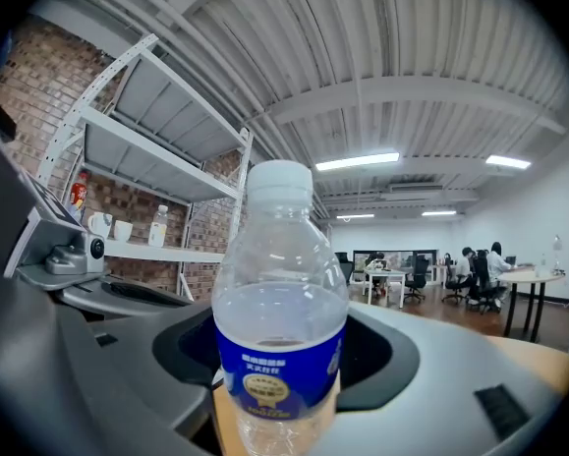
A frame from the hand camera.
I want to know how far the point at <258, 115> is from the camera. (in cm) 132.0 centimetres.
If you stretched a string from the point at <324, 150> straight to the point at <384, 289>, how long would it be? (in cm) 337.6 centimetres.
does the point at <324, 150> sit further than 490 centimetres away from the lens Nope.
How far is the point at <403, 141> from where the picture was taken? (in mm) 1756 millimetres.
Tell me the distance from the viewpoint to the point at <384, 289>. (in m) 3.048 metres.
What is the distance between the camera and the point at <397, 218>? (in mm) 3689 millimetres.
